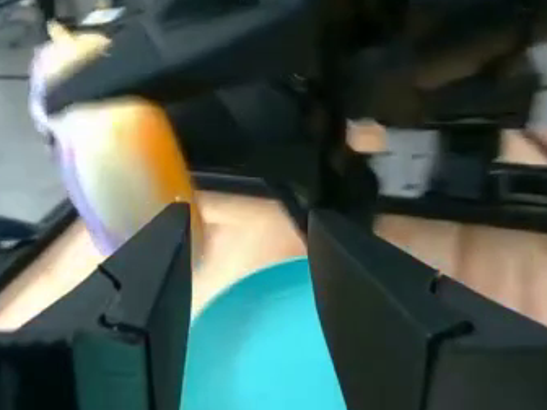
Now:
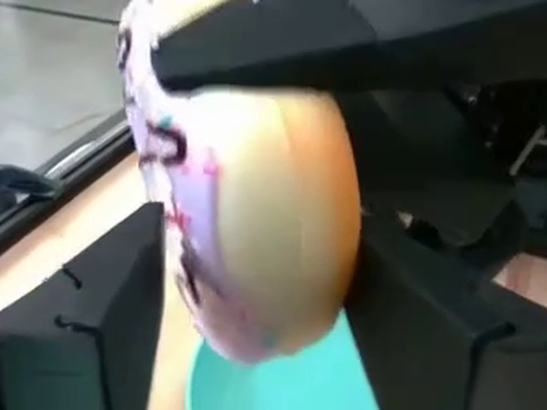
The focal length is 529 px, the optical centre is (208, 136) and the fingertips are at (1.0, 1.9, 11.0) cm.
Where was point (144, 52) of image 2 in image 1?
[38, 97]
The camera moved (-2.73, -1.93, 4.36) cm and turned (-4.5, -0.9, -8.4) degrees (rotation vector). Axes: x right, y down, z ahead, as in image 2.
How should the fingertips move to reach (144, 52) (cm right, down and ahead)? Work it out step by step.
Match in image 1: (38, 97)
Lens distortion: small
With the camera's turn undone = (38, 97) rotated by (4.5, 0.9, 8.4) degrees = (56, 31)
Shift in x = 56 - 144 = -88 px
Pixels from centre = 56 - 208 = -152 px
Depth = (focal length × move right - pixels from centre × move ahead) / shift = (529 × (-2.73) - (-152) × 4.36) / (-88) = (-1444.17 - (-662.72)) / (-88) = -781.45 / (-88) = 8.9 cm
Right of the camera = (x - centre x) × depth / focal length = (144 - 208) × 8.9 / 529 = -1.1 cm
Down from the camera = (y - centre y) × depth / focal length = (52 - 136) × 8.9 / 529 = -1.4 cm
Offset = (right, down, depth) - fingertips = (-1.1, -1.4, 8.9) - (1.0, 1.9, 11.0) = (-2.1, -3.3, -2.1) cm
Between the fingers? no
